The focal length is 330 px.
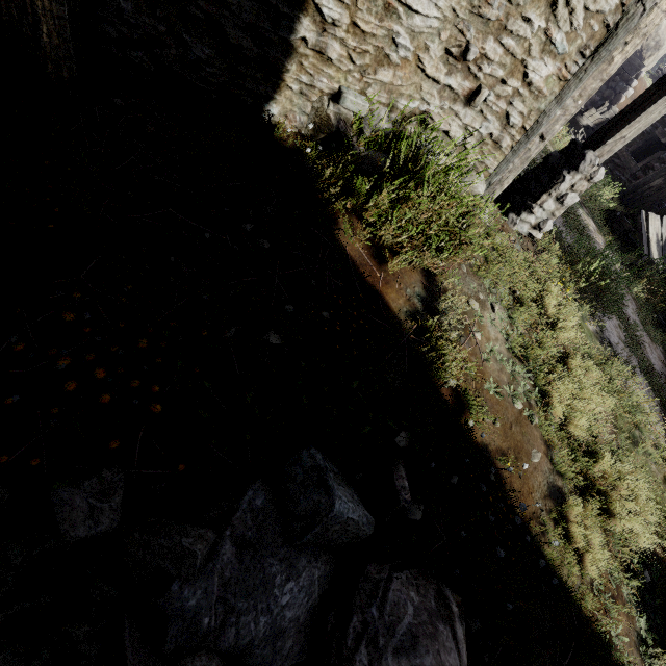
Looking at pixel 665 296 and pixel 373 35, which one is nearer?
pixel 373 35

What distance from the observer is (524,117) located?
154 inches

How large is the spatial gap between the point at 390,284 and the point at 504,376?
5.10 feet

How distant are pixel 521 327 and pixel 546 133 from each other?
2407 millimetres

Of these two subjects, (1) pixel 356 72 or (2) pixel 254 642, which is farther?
(1) pixel 356 72

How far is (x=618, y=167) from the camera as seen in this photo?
13.3 meters

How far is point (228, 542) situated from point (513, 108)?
4.89 m

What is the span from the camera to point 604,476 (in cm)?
343

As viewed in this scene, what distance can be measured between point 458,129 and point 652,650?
211 inches

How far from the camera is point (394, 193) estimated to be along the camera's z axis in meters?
3.14

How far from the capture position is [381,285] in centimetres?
308

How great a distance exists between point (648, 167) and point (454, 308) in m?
15.0

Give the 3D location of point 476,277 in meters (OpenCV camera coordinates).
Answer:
(1.70, -0.66, 3.96)

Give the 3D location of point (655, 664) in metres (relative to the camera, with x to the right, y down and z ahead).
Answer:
(2.82, 2.91, 2.92)

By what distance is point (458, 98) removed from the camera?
139 inches

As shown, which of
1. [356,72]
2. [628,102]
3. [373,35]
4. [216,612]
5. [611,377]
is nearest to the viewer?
[216,612]

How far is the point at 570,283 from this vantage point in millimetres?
5426

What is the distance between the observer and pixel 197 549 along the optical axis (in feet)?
4.63

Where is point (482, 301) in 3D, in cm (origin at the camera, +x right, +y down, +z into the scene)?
(171, -36, 382)

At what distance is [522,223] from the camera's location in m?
5.29

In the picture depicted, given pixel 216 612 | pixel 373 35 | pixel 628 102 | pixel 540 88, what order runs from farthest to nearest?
pixel 628 102 > pixel 540 88 > pixel 373 35 > pixel 216 612

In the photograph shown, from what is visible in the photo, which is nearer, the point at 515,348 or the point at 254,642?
the point at 254,642

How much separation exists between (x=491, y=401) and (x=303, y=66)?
349 cm
